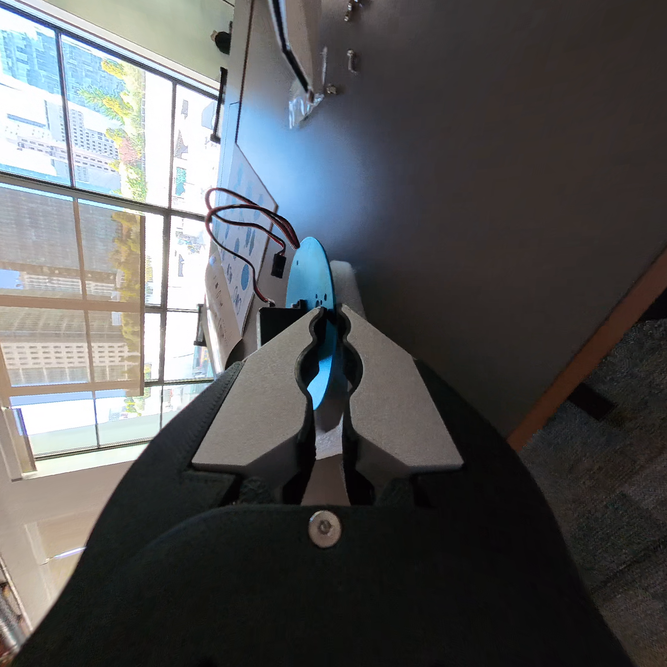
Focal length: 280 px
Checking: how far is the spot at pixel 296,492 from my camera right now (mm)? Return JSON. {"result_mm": 190}
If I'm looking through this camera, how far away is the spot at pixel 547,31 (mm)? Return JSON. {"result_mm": 97}
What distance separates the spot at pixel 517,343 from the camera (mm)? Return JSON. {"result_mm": 104}
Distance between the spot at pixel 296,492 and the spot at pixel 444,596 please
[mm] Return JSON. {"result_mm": 168}
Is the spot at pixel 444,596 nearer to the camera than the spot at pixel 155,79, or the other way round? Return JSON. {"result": "spot at pixel 444,596"}
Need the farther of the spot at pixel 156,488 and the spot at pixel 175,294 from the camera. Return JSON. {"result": "spot at pixel 175,294"}
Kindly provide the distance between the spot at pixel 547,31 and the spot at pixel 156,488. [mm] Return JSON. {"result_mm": 181}
